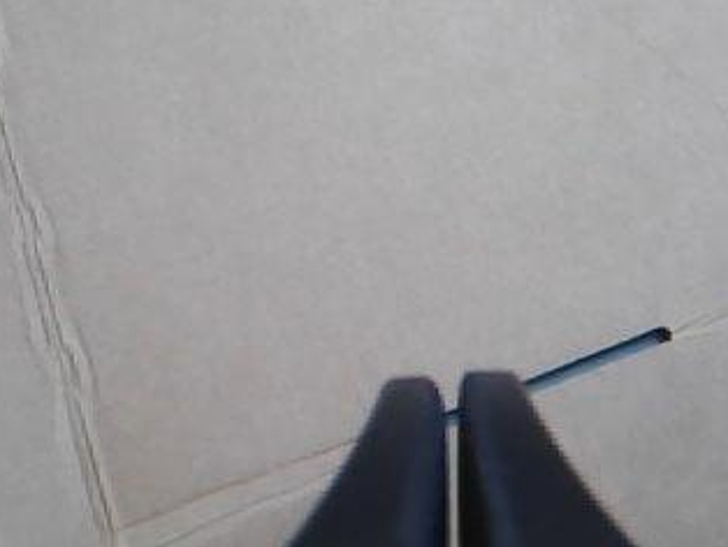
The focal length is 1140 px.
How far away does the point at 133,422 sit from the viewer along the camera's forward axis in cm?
23.9

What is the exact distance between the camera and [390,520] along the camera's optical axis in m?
0.089

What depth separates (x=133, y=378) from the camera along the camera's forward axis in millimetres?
242

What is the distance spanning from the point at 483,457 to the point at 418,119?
0.174 metres

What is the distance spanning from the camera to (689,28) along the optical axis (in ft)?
0.898

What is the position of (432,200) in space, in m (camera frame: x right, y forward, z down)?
(0.015, 0.257, -0.016)

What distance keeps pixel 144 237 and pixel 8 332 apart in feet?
0.109

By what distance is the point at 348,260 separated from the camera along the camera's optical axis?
9.89 inches

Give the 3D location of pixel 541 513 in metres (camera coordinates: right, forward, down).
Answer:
(0.014, 0.089, 0.018)

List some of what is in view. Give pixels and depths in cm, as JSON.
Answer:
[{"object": "board", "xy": [409, 8], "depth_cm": 27.5}]

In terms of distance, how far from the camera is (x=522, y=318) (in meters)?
0.247

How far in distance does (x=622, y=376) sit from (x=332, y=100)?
0.091m

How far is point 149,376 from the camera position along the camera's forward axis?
0.242 metres

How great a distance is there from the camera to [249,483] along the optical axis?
0.235 m

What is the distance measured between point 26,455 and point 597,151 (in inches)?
5.41
